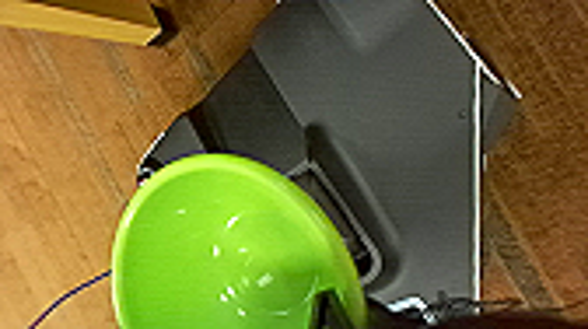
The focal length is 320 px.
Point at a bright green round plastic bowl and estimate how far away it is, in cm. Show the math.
Location: (229, 250)
Edges: (117, 241), (337, 241)
Apparent size = 337 - 117 = 220 px
Actual size ≈ 10.1 cm
Distance from the camera = focal length × actual size / apparent size = 320 × 10.1 / 220 = 14.7 cm
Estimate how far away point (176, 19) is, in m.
0.868
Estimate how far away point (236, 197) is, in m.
0.149
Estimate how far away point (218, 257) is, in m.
0.163
